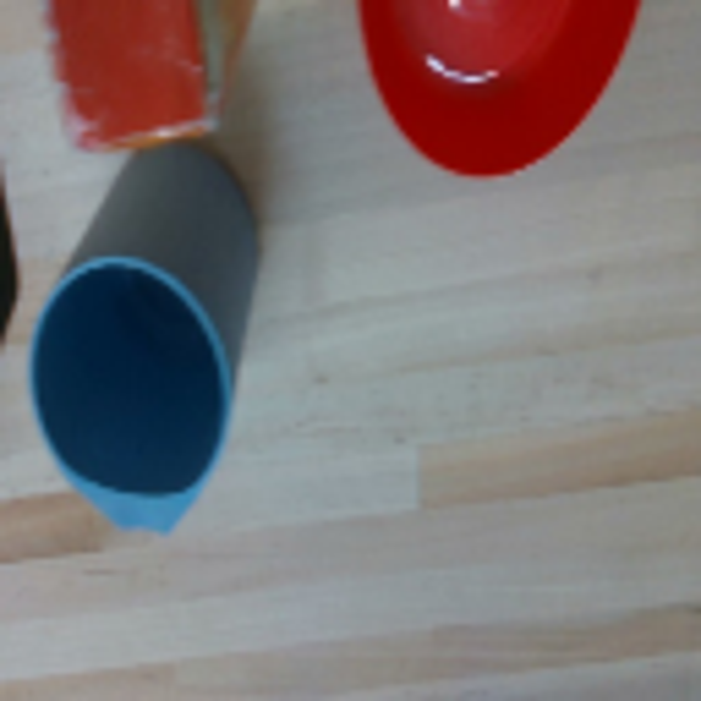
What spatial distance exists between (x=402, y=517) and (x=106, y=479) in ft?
0.611

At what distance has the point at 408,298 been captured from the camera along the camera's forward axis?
0.356m

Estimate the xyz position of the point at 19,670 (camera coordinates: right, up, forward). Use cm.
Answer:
(-21.4, -15.6, 44.0)

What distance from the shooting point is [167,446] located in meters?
0.294

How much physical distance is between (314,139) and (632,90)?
0.151 meters

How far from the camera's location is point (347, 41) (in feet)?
1.022

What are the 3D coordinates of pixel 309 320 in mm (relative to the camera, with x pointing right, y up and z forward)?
(-22, 11, 360)

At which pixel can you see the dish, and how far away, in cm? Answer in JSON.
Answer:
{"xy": [495, 73], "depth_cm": 31.6}

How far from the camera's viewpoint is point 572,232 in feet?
1.132

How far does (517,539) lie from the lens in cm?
40.8

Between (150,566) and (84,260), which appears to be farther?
(150,566)

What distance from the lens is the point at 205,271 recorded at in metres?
0.262

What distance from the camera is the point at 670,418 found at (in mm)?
383

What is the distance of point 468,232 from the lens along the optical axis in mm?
344

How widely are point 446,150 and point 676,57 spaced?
12.0cm

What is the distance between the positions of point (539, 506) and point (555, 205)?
5.43 inches

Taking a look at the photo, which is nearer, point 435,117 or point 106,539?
point 435,117

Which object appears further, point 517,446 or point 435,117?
point 517,446
